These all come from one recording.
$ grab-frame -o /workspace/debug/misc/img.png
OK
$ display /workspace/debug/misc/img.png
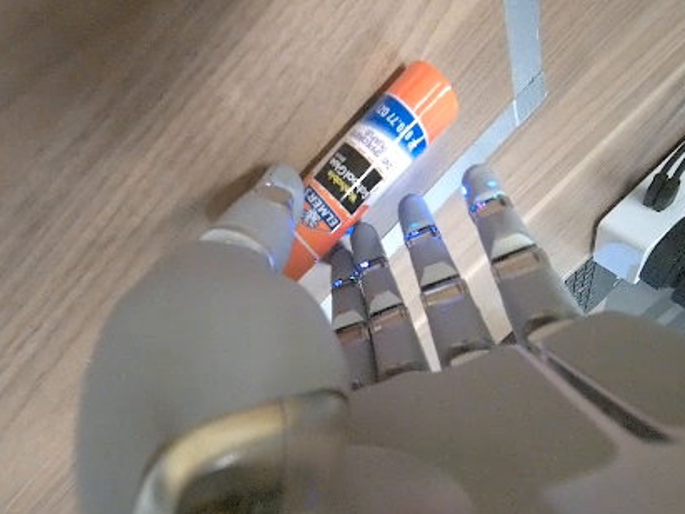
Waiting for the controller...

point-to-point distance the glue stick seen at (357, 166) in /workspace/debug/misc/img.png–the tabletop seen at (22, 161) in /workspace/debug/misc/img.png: 11 centimeters
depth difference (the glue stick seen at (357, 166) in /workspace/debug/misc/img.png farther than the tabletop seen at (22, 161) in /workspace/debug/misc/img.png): 5 centimeters
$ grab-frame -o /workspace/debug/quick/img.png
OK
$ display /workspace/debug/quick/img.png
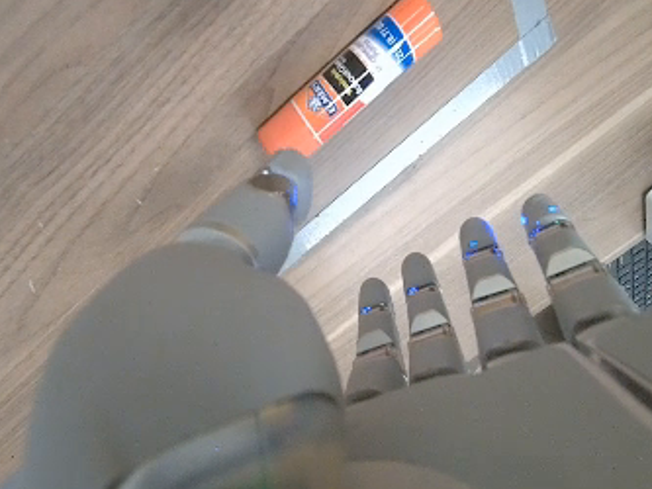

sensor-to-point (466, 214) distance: 34 centimeters
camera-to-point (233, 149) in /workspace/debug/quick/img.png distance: 25 centimeters
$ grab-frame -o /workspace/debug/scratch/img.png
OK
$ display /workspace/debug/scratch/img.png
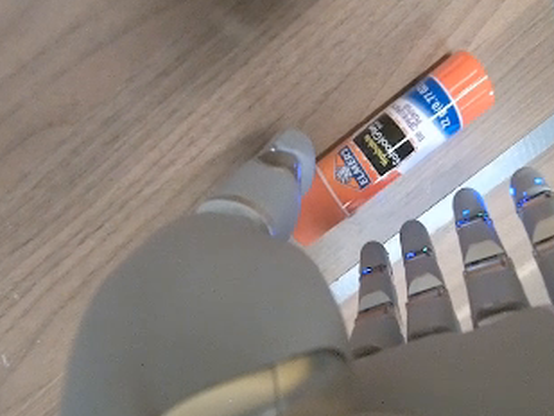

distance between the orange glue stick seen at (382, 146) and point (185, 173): 9 centimeters
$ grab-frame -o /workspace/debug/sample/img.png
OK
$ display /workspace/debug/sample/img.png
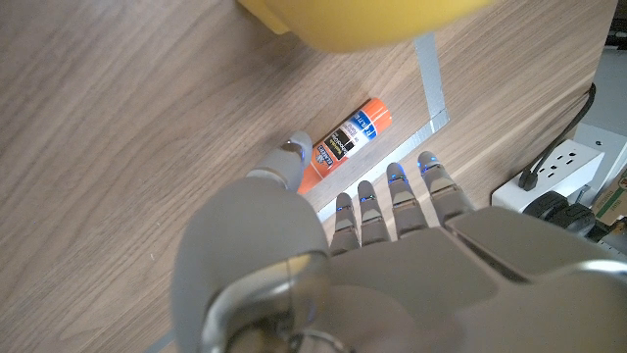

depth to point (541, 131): 32 centimeters
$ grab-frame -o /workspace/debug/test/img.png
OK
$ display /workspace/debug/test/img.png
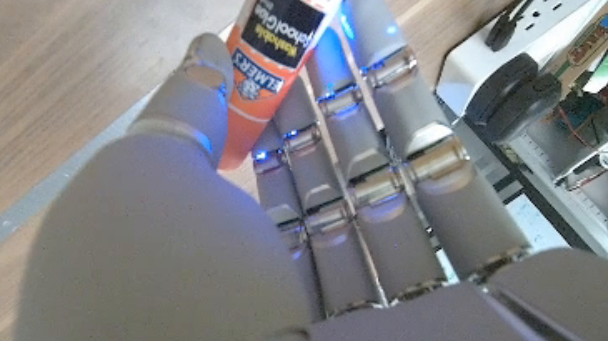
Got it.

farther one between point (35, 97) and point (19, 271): point (19, 271)
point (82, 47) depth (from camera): 17 centimeters
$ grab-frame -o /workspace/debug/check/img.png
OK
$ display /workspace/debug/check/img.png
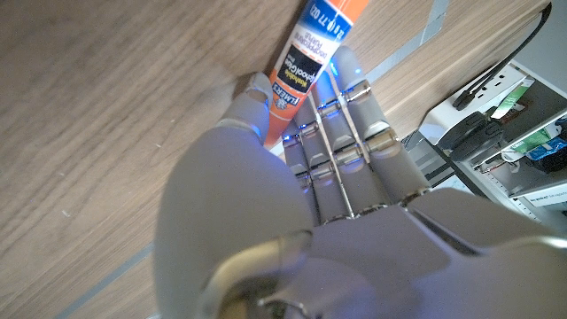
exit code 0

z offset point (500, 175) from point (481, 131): 125 centimeters
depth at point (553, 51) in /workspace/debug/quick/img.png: 28 centimeters
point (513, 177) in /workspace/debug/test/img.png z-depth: 198 centimeters
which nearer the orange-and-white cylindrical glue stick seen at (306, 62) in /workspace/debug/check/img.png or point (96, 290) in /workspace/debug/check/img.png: the orange-and-white cylindrical glue stick seen at (306, 62) in /workspace/debug/check/img.png
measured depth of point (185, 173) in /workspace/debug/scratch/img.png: 18 centimeters
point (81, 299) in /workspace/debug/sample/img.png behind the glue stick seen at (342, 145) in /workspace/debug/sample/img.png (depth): 3 centimeters
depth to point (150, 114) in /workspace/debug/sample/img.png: 16 centimeters
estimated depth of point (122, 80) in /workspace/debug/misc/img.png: 11 centimeters
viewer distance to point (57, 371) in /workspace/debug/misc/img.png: 14 centimeters
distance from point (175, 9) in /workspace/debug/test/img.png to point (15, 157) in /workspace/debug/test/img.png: 12 centimeters
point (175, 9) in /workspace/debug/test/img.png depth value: 19 centimeters
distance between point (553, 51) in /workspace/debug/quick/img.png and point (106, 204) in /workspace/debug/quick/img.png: 28 centimeters
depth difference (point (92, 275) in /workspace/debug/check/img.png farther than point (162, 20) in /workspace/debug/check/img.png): 14 centimeters
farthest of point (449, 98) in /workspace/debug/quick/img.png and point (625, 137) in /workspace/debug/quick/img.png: point (625, 137) in /workspace/debug/quick/img.png
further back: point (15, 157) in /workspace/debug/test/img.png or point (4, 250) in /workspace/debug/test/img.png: point (4, 250) in /workspace/debug/test/img.png
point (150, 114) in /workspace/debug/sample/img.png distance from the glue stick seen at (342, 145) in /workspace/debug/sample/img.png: 15 centimeters
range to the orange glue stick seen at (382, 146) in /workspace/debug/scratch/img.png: 17 centimeters
